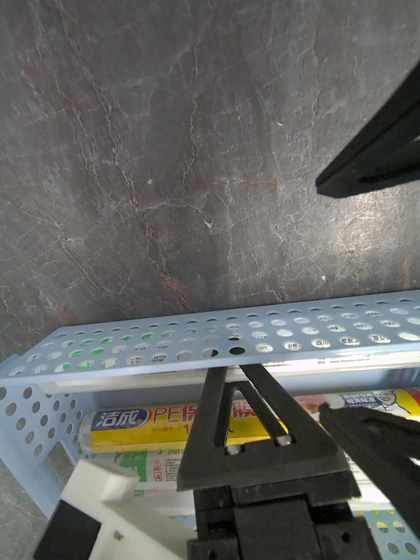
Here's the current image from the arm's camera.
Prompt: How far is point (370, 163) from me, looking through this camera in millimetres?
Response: 74

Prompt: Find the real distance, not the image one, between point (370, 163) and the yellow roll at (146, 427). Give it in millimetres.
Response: 239

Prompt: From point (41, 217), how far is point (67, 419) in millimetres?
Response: 179

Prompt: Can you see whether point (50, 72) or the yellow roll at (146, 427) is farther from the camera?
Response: yellow roll at (146, 427)

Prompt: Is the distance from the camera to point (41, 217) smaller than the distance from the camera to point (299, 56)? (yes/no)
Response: no

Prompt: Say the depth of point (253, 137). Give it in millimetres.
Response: 164

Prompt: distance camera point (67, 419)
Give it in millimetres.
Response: 204

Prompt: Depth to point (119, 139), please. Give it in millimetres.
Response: 166

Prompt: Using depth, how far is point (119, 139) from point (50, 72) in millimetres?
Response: 50

